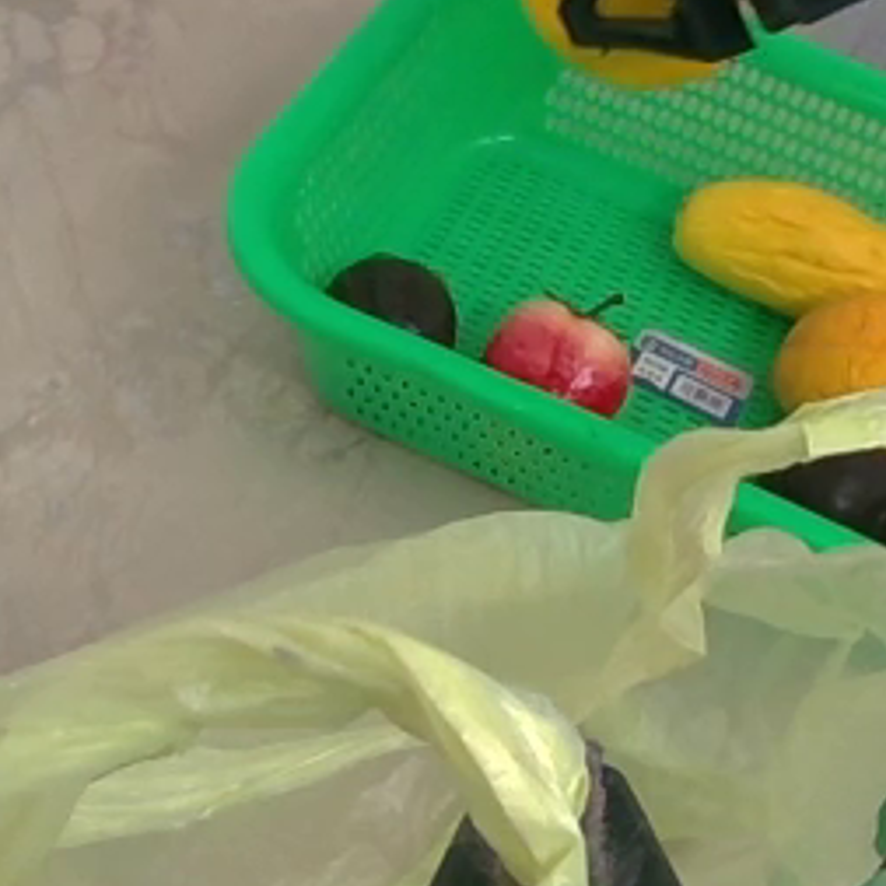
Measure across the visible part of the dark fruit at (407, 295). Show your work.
Physical span ≈ 4.7 cm
Opposite edges: (347, 268), (456, 317)
Span in the image = √((456 − 347)² + (317 − 268)²) = 120 px
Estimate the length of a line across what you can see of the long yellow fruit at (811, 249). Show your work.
Physical span ≈ 5.5 cm
Opposite edges: (782, 310), (836, 201)
Span in the image = √((836 − 782)² + (310 − 201)²) = 122 px
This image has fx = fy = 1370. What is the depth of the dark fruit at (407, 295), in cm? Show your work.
Depth = focal length × physical span / span in the image = 1370 × 4.7 / 120 = 53.7 cm
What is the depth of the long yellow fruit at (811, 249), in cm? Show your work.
Depth = focal length × physical span / span in the image = 1370 × 5.5 / 122 = 61.8 cm
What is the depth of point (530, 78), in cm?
65.8
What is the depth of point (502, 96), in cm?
66.0
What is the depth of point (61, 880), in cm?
42.3
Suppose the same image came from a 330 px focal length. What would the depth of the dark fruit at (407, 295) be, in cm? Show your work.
Depth = focal length × physical span / span in the image = 330 × 4.7 / 120 = 12.9 cm
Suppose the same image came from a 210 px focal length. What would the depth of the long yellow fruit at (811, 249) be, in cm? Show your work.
Depth = focal length × physical span / span in the image = 210 × 5.5 / 122 = 9.5 cm
